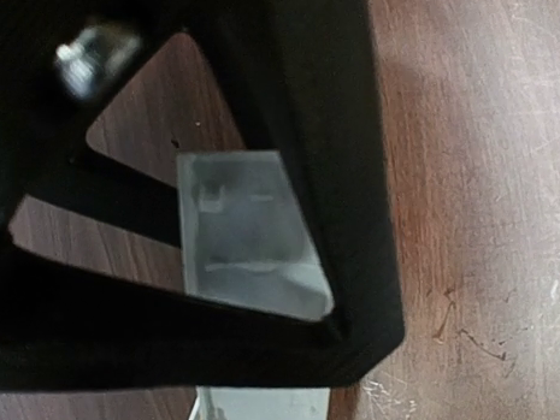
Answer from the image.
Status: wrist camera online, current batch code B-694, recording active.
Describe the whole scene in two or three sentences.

A black frame with angular openings fills much of the left side of the view, with a blurry shiny metal part near its top left. Through one opening, a pale, translucent-looking flat item can be seen, and a pale piece also shows below the frame. The surface underneath is brown with a wood grain and has some scuffs at the lower right.

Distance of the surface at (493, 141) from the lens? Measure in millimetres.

Around 132 mm.

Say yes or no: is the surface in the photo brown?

Yes, it's brown.

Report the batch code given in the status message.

B-694

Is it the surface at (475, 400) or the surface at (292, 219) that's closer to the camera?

The surface at (292, 219).

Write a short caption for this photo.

Black frame over a pale item on a wood-grain surface

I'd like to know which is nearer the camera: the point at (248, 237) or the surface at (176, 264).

The point at (248, 237).

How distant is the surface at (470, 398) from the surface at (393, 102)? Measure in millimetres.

Around 121 mm.

